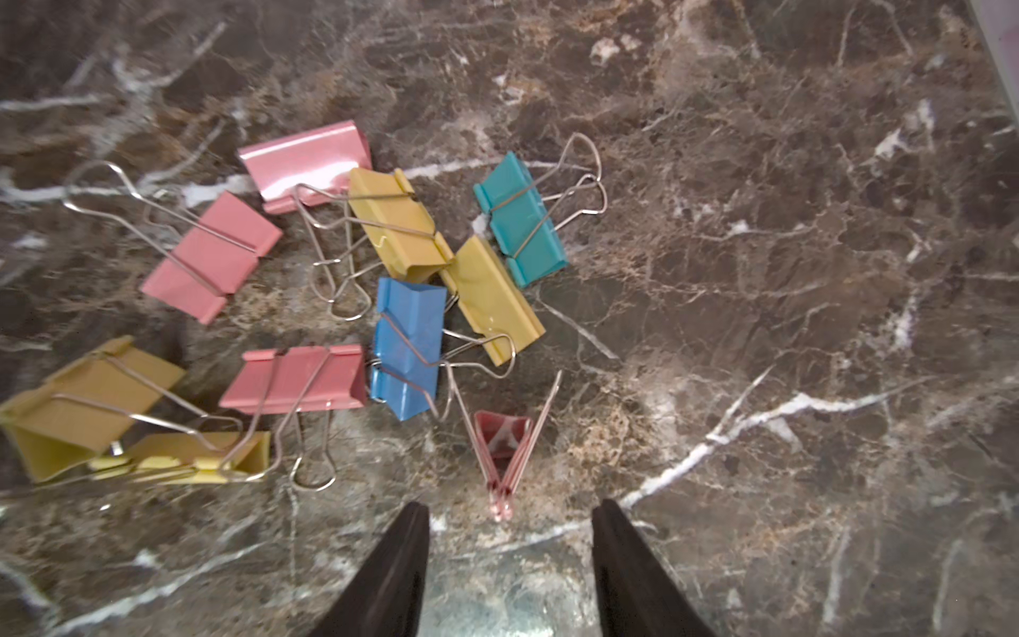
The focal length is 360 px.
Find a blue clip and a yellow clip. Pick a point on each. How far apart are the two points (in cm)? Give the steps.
Blue clip: at (412, 303), depth ~ 14.6 cm
Yellow clip: at (497, 310), depth ~ 15.8 cm
Difference in the image plane ~ 3.4 cm
Depth difference = 15.8 - 14.6 = 1.2 cm
Distance = sqrt(difference in the image plane**2 + depth difference**2) = sqrt(3.4**2 + 1.2**2) = 3.6 cm
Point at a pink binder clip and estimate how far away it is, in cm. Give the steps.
Position in the image: (313, 157)
Opposite edges: (255, 182), (369, 152)
Apparent span = sqrt((369 - 255)**2 + (182 - 152)**2) = 118 px
Physical span ~ 5.2 cm
Depth = focal length * physical span / apparent span = 360 * 5.2 / 118 = 15.9 cm
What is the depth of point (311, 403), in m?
0.148
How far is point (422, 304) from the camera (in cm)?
14.6
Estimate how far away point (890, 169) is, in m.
0.190
